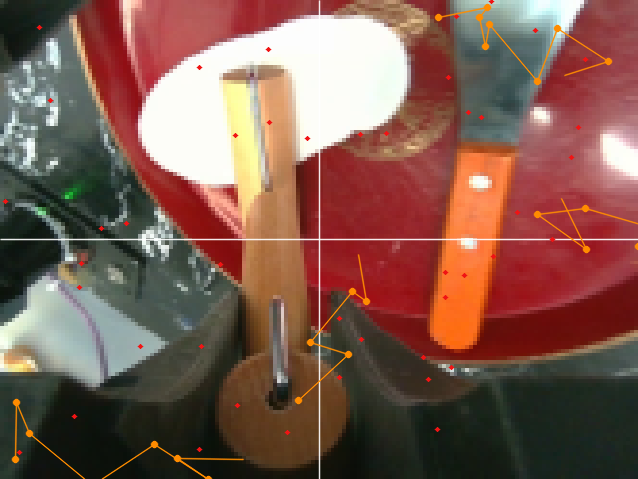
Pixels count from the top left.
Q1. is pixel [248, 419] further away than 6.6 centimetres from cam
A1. Yes.

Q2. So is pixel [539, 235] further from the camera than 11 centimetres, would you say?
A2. Yes.

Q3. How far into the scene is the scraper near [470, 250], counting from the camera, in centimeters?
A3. 20.1 centimetres.

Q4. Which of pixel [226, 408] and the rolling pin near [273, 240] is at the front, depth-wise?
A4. Pixel [226, 408].

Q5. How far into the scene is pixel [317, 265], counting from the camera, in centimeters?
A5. 27.3 centimetres.

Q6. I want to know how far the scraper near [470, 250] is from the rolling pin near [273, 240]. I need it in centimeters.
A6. 9.3 centimetres.

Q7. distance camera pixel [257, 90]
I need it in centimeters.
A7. 18.3 centimetres.

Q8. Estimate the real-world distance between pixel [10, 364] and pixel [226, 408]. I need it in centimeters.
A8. 75.5 centimetres.

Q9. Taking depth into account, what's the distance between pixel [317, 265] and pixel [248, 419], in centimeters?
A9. 18.8 centimetres.

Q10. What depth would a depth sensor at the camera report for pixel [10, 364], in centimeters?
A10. 65.3 centimetres.

